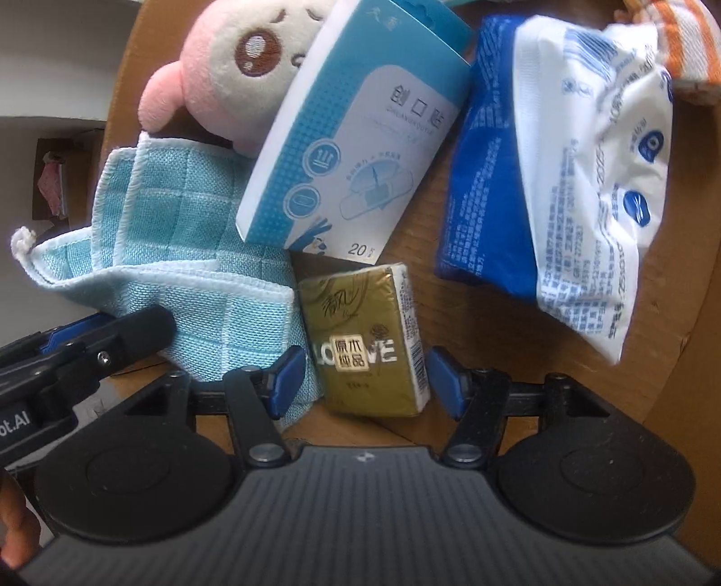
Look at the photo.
(1) What's the distance from my viewpoint to the spot at <520, 180>? Round it. Answer in a sentence.
Solution: Its depth is about 9 cm.
(2) Estimate depth: the spot at <495, 313>. Round it. Tell me briefly.
Solution: About 15 cm from the camera.
(3) What's the distance from my viewpoint to the spot at <186, 56>? Round it. Tell me briefly.
Solution: Maybe 11 cm.
(4) the depth at the spot at <636, 180>? Round it. Tell me briefly.
Solution: Maybe 8 cm.
(5) What distance is the spot at <596, 188> from the camera at? Round it. Tell me briefly.
Solution: Somewhere near 8 cm.
(6) Which is closest to the camera between the spot at <335, 173> and the spot at <574, 429>? Answer in a sentence.
Solution: The nearer one is the spot at <574, 429>.
(7) Measure the spot at <495, 313> to the spot at <335, 173>, straight line. Round it. Tell me briefly.
Solution: Around 10 cm.
(8) How long would a straight line from the spot at <636, 180> to the spot at <574, 429> be? Round it. Tell me briefly.
Solution: Best guess: 8 cm.
